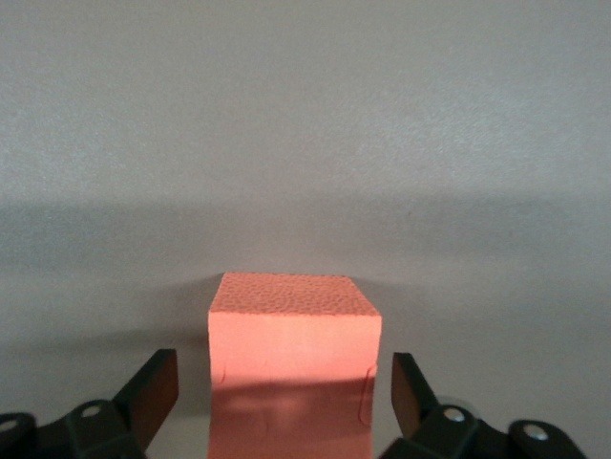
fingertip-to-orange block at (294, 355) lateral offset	0.2 inches to the right
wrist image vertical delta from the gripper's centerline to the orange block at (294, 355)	1.1 inches up
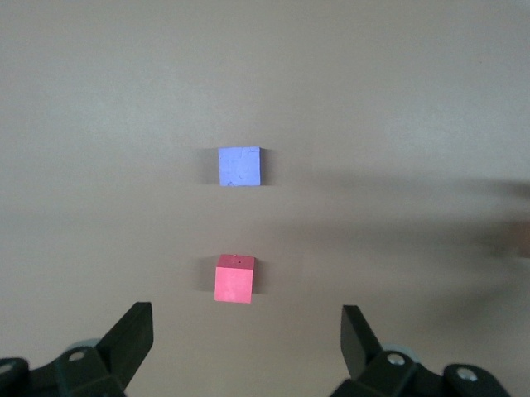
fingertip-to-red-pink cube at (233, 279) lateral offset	1.8 inches to the left
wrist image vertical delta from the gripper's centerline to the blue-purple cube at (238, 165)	3.5 inches up
